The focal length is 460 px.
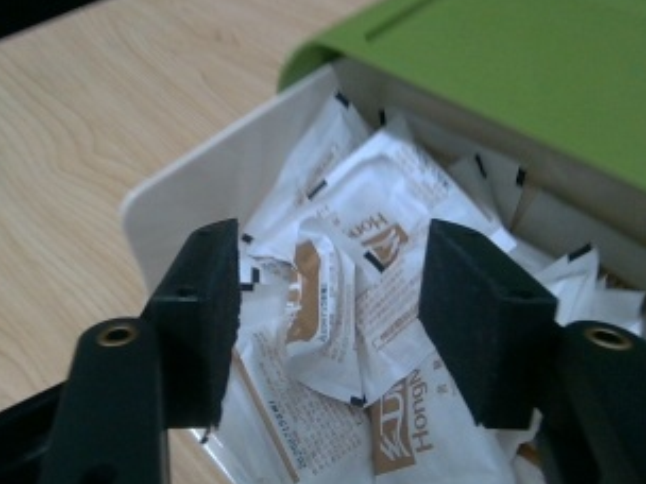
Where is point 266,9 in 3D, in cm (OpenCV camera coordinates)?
(-5.4, -22.2, 43.4)

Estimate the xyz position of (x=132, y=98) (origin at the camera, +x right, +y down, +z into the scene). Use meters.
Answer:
(-0.146, -0.111, 0.343)

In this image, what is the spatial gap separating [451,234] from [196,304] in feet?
0.171

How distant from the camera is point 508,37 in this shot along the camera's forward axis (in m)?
0.167

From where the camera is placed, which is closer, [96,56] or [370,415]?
[370,415]

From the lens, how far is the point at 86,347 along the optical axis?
0.205 feet

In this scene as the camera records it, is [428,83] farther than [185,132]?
No

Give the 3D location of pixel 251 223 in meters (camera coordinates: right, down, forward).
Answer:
(-0.028, -0.007, 0.181)

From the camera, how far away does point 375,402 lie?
0.155 meters

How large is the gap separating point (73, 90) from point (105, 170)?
10.5cm

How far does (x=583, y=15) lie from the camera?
18.0 centimetres

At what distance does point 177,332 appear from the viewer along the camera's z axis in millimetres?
71

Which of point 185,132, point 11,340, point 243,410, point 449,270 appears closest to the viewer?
point 449,270

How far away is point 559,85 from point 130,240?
141mm

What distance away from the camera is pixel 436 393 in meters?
0.150

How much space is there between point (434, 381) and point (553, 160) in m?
0.087

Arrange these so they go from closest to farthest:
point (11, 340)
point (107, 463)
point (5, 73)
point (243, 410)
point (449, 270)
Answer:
point (107, 463)
point (449, 270)
point (243, 410)
point (11, 340)
point (5, 73)

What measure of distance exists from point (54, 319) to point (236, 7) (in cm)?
34.2

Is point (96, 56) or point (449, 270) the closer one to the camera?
point (449, 270)

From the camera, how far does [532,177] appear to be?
0.577 feet

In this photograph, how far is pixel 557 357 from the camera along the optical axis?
7.1 centimetres

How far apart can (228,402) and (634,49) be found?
17.9 cm

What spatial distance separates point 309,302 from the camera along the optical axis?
6.10 inches
